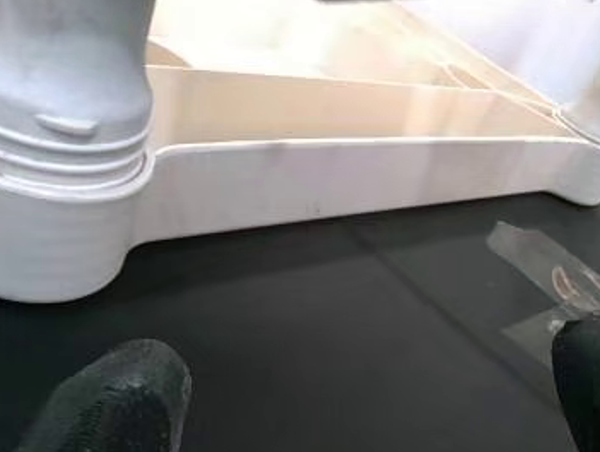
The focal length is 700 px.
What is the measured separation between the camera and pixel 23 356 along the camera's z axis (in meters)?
0.20

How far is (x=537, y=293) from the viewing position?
1.215 ft

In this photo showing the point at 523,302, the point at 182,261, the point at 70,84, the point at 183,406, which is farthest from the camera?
the point at 523,302

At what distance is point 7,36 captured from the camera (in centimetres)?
19.0

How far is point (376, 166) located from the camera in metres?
0.34

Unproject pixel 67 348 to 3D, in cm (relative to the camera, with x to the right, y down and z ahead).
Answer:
(-7.0, 3.7, 21.0)

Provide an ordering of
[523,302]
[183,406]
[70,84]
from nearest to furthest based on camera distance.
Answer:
[183,406]
[70,84]
[523,302]

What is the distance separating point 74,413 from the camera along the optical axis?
75 millimetres

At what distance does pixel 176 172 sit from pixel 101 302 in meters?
0.05

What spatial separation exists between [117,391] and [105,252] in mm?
148

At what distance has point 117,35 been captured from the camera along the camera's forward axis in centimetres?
19.4

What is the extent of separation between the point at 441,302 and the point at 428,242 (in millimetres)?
53

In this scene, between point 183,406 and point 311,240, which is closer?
point 183,406

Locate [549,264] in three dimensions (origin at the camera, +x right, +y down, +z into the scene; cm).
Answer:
(15.0, 2.3, 41.3)

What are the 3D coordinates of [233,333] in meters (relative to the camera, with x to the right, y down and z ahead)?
(-0.023, 0.038, 0.244)

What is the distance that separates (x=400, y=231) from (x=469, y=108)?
168mm

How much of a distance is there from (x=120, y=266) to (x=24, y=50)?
7.7cm

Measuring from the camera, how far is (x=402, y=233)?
0.36m

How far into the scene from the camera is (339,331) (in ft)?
0.89

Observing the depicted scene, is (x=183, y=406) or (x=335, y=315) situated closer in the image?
(x=183, y=406)

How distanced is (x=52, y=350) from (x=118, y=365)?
133mm

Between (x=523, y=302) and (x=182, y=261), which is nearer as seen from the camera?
(x=182, y=261)

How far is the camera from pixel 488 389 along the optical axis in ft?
0.91
